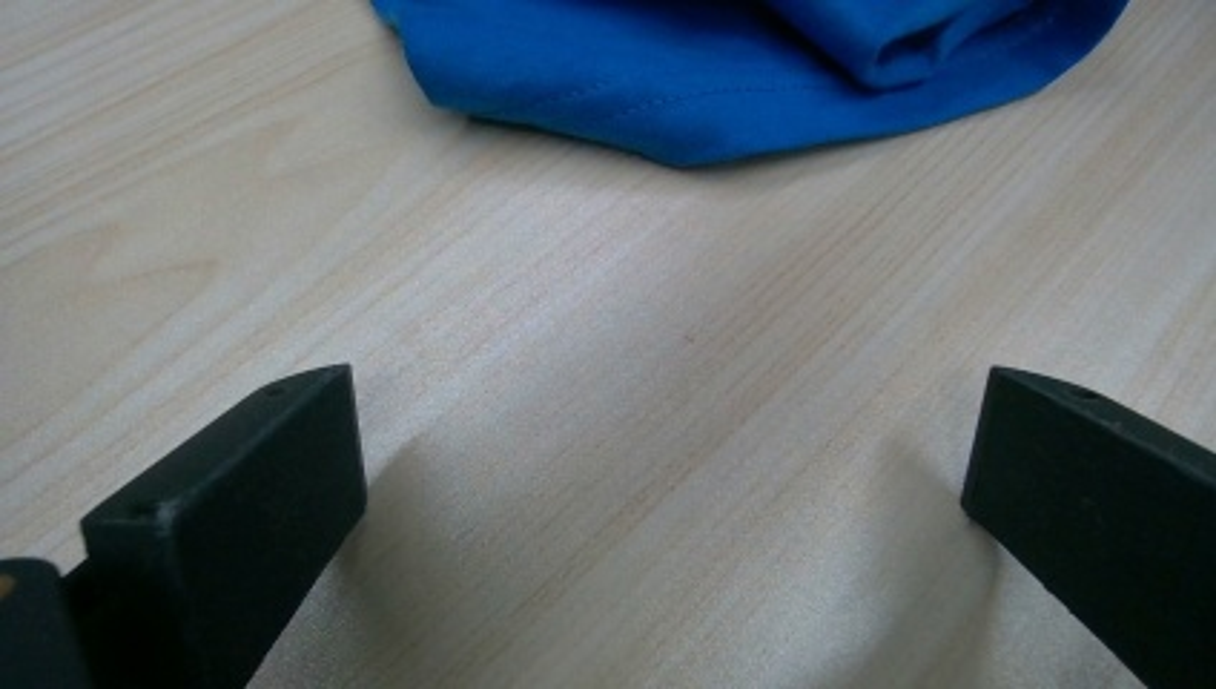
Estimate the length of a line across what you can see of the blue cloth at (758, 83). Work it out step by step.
True size: about 13.2 cm
Endpoints: (420, 83), (1048, 83)
Size in pixels = 1048 - 420 = 628 px
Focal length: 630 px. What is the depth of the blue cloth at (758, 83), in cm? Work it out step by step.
Depth = focal length * true size / size in pixels = 630 * 13.2 / 628 = 13.2 cm
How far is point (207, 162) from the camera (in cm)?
12.8
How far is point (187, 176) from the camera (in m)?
0.126
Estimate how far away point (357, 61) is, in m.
0.141
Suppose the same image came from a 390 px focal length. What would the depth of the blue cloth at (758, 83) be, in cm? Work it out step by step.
Depth = focal length * true size / size in pixels = 390 * 13.2 / 628 = 8.2 cm
